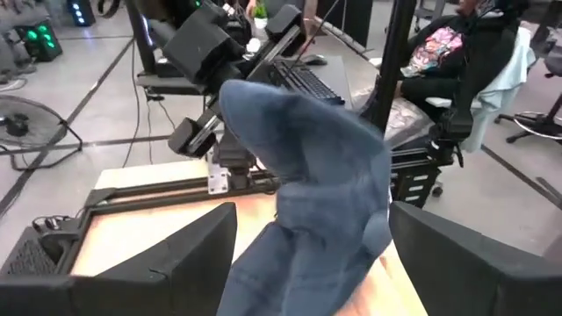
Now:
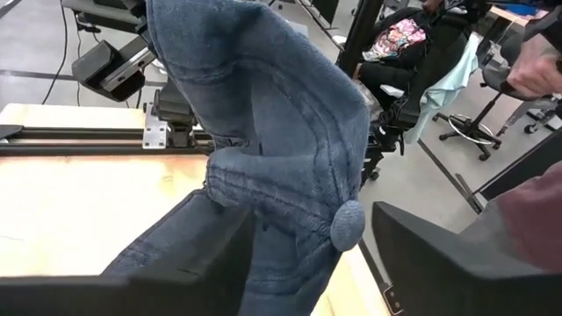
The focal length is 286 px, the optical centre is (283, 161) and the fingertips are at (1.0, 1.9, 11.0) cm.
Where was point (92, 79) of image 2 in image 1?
[182, 147]
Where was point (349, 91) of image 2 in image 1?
[371, 138]
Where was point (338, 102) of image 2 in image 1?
[365, 145]
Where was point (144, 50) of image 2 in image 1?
[213, 117]
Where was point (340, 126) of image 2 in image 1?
[368, 162]
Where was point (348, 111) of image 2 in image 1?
[373, 151]
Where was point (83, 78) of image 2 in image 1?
[176, 148]
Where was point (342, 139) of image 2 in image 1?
[370, 170]
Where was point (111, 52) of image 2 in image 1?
[192, 125]
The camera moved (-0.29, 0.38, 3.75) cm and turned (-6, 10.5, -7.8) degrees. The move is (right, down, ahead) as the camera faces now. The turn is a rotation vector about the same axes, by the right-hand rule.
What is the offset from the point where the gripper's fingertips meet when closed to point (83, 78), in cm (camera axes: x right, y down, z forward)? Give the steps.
In image 1: (176, 148)
Lens distortion: small, but the shift is too small to rely on once the turn is undone
Depth ≈ 21.0 cm
Right of the camera ≈ -14.9 cm
Down from the camera ≈ -6.2 cm
Offset = (right, down, depth) - fingertips = (-14.9, -6.2, 21.0) - (1.0, 1.9, 11.0) = (-15.9, -8.1, 10.0) cm
Between the fingers? no
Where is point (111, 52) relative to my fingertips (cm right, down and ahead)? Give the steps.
In image 1: (192, 125)
Lens distortion: small, but the shift is too small to rely on once the turn is undone
Depth ≈ 21.6 cm
Right of the camera ≈ -13.2 cm
Down from the camera ≈ -8.3 cm
Offset = (right, down, depth) - fingertips = (-13.2, -8.3, 21.6) - (1.0, 1.9, 11.0) = (-14.2, -10.2, 10.6) cm
Between the fingers? no
